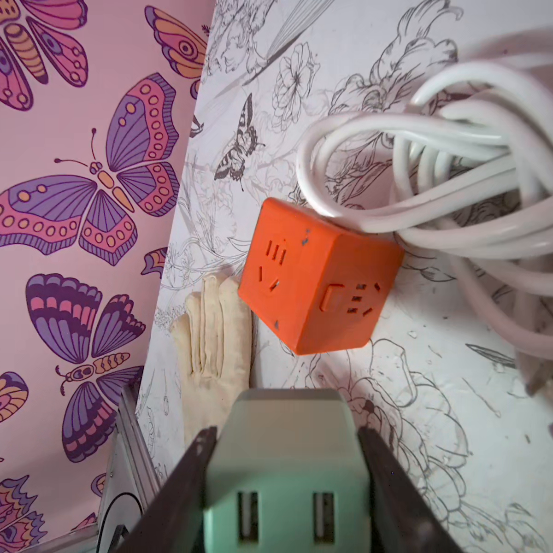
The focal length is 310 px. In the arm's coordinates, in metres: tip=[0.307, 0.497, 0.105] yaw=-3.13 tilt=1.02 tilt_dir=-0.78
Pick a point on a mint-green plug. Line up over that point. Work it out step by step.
Mint-green plug: at (286, 431)
Where the gripper would land: (429, 405)
Gap right in the image ~ 0.009 m, ignoring height (the point only appears left of the landing spot because of the viewpoint)
Gap up in the image ~ 0.008 m, ignoring height (the point only appears below the landing spot because of the viewpoint)
Image right, in the arm's axes = (cos(yaw), sin(yaw)) = (cos(-3.13), sin(-3.13)) = (-1.000, -0.012)
Image up, in the arm's axes = (-sin(yaw), cos(yaw)) = (0.012, -1.000)
Move = gap right * image right + gap up * image up = 0.009 * (-1.000, -0.012) + 0.008 * (0.012, -1.000) = (-0.009, -0.008) m
Target = tip + move = (0.307, 0.497) + (-0.009, -0.008) = (0.298, 0.489) m
Distance to move = sqrt((-0.009)**2 + (-0.008)**2) = 0.012 m
Lined up before the move (within 0.02 m)? 0.012 < 0.02, so yes
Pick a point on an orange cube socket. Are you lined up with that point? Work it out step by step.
Orange cube socket: at (312, 277)
Where the gripper would land: (429, 405)
Gap right in the image ~ -0.020 m
Gap up in the image ~ 0.056 m
Image right, in the arm's axes = (cos(yaw), sin(yaw)) = (cos(-3.13), sin(-3.13)) = (-1.000, -0.012)
Image up, in the arm's axes = (-sin(yaw), cos(yaw)) = (0.012, -1.000)
Move = gap right * image right + gap up * image up = -0.020 * (-1.000, -0.012) + 0.056 * (0.012, -1.000) = (0.021, -0.056) m
Target = tip + move = (0.307, 0.497) + (0.021, -0.056) = (0.328, 0.441) m
Distance to move = sqrt(0.021**2 + (-0.056)**2) = 0.060 m
Lined up (within 0.02 m)? 0.060 >= 0.02, so no
